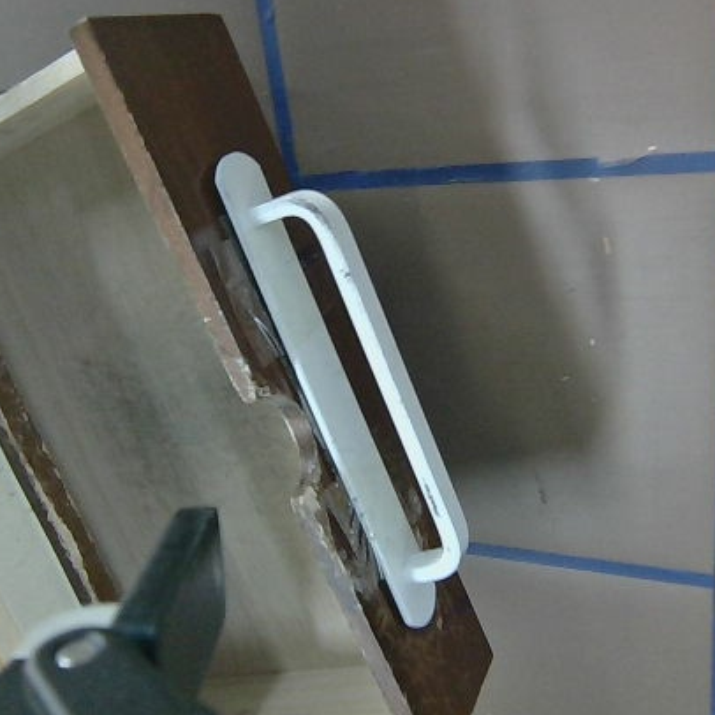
How long is it, the handle at pixel (412, 569)?
Answer:
The physical length of the handle at pixel (412, 569) comes to roughly 16.3 centimetres.
